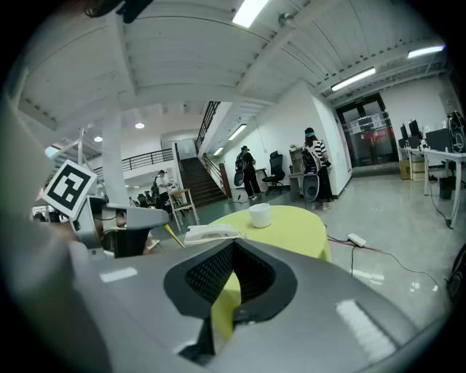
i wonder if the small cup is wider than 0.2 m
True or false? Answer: False.
